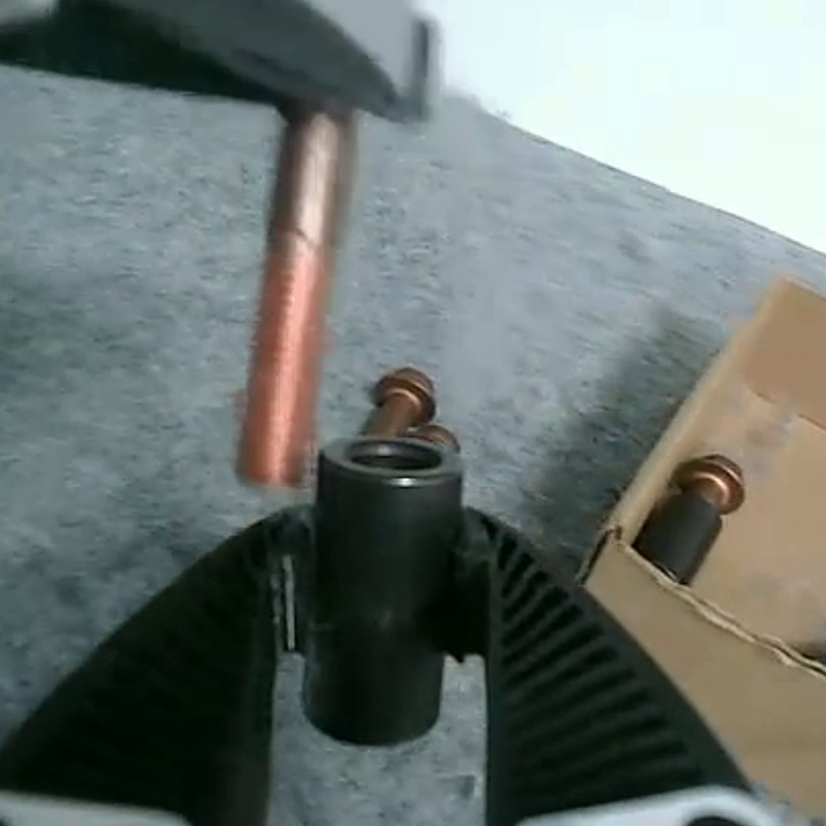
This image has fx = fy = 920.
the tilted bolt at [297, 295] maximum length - 0.047 m
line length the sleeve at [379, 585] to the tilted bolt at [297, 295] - 0.036 m
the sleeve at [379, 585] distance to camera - 0.112 m
